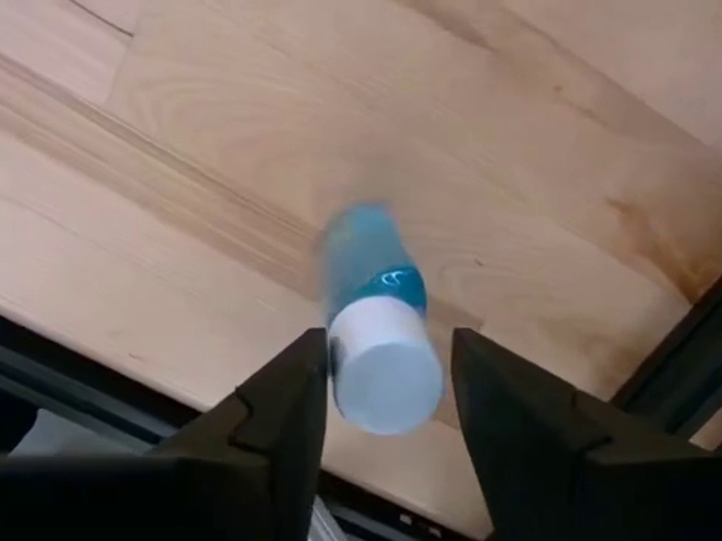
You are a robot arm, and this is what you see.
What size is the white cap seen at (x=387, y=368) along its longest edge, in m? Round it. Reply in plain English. End to end, the white cap seen at (x=387, y=368) spans about 0.03m.
